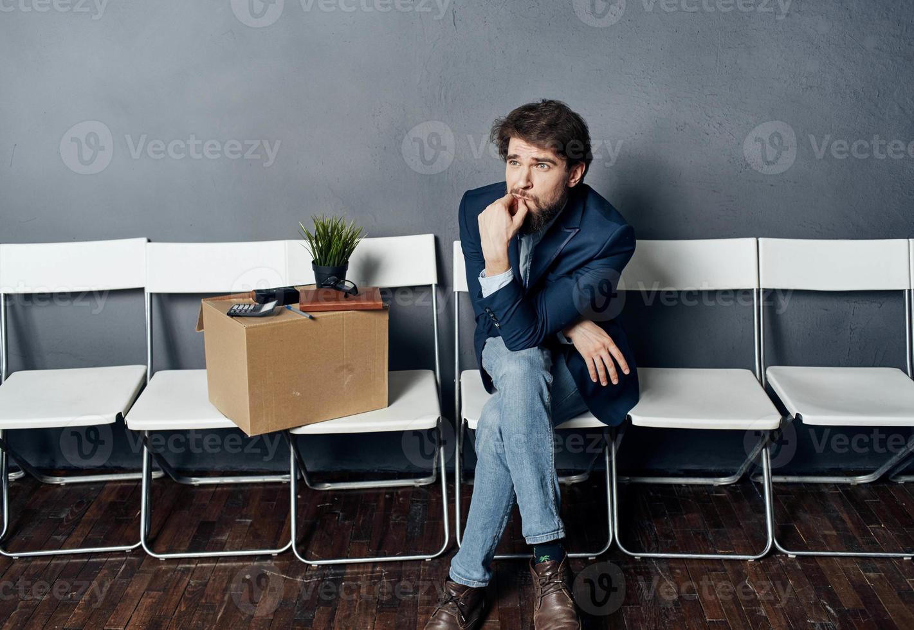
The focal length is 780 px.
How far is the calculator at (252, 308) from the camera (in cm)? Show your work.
Endpoints: (226, 311), (278, 307)
Actual span ≈ 15.5 cm
Apparent span = sqrt((278 - 226)^2 + (311 - 307)^2) = 52 px
Distance = focal length * actual span / apparent span = 780 * 15.5 / 52 = 232.5 cm
